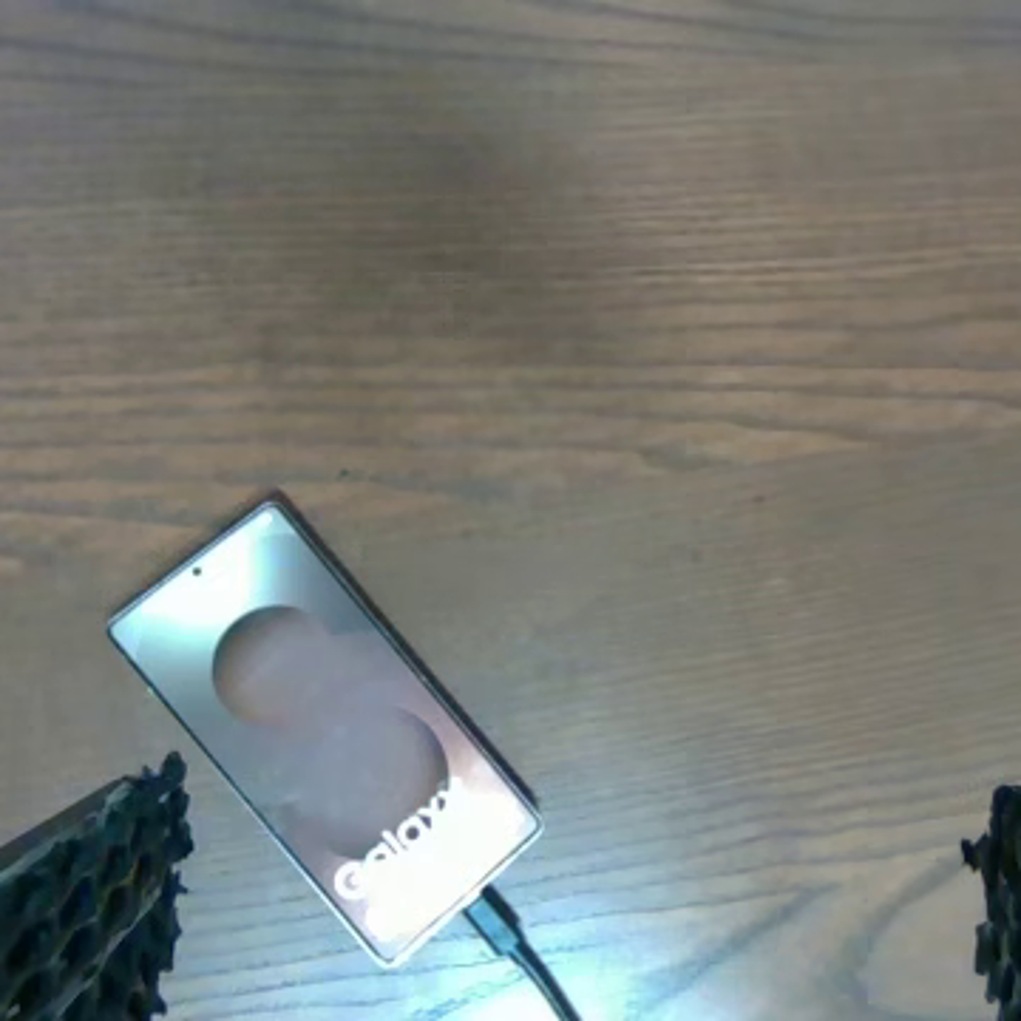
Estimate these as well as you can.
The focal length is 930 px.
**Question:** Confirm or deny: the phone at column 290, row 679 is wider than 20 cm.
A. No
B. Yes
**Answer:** A.

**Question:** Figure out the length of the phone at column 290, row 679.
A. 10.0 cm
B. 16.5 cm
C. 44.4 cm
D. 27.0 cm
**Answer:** B.

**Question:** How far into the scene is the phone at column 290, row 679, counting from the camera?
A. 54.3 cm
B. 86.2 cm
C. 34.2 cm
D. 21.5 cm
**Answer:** C.

